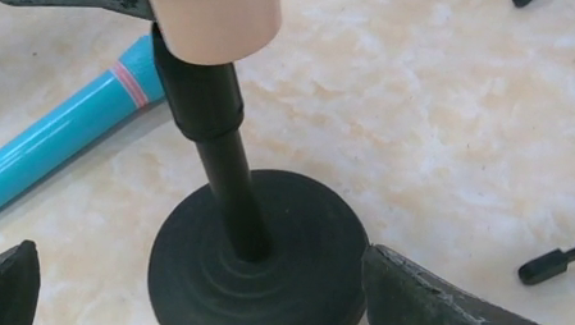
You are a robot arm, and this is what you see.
[INFO] lens-to-spot at pixel (x=181, y=253) distance (inches): 10.0
[INFO] farther from lens, the spot at pixel (x=466, y=39) or the spot at pixel (x=352, y=248): spot at pixel (x=466, y=39)
[INFO] the spot at pixel (x=379, y=100) depth (inches): 15.0
[INFO] depth margin the spot at pixel (x=573, y=24) over the spot at pixel (x=217, y=163) (inches): 7.8
[INFO] the spot at pixel (x=369, y=132) distance from viewpoint (inches): 14.3
